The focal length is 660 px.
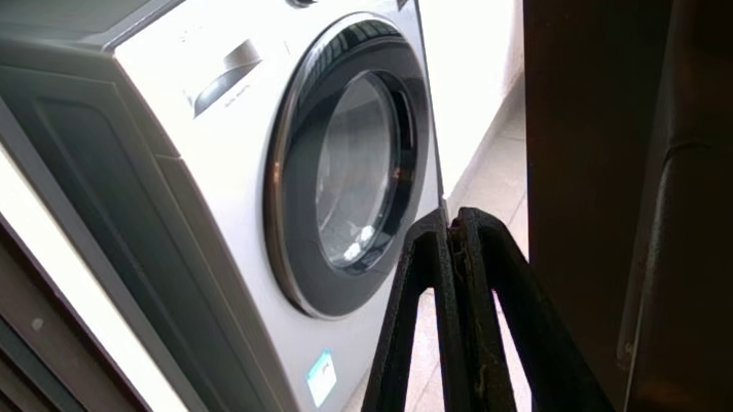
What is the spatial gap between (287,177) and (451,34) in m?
0.664

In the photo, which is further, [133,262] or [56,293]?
[133,262]

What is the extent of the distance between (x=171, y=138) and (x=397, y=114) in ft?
1.650

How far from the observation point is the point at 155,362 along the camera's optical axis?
80.4 cm

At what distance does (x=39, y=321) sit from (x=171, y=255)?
0.284m

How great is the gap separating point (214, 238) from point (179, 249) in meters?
0.088

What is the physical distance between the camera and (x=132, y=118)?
2.526 feet

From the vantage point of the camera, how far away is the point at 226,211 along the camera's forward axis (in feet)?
2.779

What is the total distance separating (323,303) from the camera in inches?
40.72

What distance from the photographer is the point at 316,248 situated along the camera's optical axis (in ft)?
3.237

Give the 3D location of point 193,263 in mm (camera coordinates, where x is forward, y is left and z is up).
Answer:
(920, 237, -80)

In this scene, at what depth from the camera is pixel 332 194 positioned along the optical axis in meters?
1.058

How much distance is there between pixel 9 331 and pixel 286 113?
421mm

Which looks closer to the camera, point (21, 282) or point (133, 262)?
point (21, 282)

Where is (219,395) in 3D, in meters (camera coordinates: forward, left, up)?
(1.210, 0.271, -0.347)

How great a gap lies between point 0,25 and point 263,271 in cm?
42.7

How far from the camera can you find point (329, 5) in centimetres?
95.4

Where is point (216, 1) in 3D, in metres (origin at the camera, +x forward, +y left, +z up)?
(0.812, 0.178, 0.240)

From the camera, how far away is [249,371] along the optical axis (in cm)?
107.5

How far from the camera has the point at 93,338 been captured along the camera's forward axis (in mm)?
710
